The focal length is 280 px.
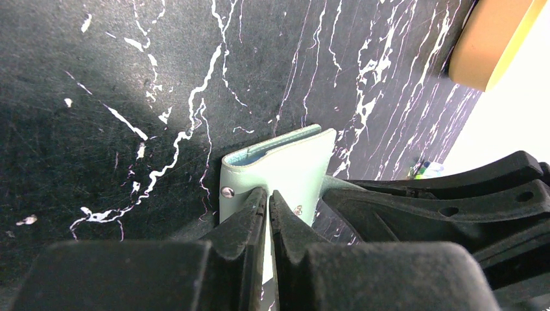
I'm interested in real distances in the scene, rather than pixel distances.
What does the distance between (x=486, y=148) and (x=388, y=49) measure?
541 millimetres

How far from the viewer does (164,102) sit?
0.321 feet

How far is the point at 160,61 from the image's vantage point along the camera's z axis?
9.0 centimetres

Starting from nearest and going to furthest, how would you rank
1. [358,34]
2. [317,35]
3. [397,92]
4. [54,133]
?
[54,133]
[317,35]
[358,34]
[397,92]

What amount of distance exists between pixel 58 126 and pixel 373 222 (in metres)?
0.180

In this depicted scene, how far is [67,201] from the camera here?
90 millimetres

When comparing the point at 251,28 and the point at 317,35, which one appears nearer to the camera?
the point at 251,28

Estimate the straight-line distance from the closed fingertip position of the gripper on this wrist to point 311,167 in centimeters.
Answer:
4.2

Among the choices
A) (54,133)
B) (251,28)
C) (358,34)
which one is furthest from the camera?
(358,34)

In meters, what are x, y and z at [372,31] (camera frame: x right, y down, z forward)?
(0.063, -0.077, 0.170)

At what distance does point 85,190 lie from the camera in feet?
0.304

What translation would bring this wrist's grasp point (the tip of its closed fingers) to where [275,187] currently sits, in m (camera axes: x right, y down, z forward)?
(0.005, -0.001, 0.008)

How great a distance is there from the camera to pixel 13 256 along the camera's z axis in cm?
8.7

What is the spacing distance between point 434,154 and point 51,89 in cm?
56.0

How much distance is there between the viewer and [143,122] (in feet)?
0.314

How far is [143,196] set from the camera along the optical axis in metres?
0.110

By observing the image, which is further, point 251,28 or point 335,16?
point 335,16

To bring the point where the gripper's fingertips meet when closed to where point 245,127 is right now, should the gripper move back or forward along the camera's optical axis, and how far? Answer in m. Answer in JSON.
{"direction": "back", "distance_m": 0.018}

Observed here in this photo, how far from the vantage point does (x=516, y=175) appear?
15.3 centimetres

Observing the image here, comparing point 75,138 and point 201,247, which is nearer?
point 201,247

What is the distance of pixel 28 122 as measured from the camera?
0.241 ft

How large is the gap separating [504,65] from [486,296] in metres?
0.402

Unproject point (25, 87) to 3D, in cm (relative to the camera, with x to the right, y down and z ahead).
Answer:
(-6.2, -1.8, 7.0)

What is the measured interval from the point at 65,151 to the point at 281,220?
70 millimetres

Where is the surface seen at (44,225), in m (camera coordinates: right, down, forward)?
(-0.072, 0.022, 0.089)

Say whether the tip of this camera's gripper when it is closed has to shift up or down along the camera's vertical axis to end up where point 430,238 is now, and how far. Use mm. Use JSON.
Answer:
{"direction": "down", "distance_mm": 31}

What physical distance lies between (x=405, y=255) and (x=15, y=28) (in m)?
0.091
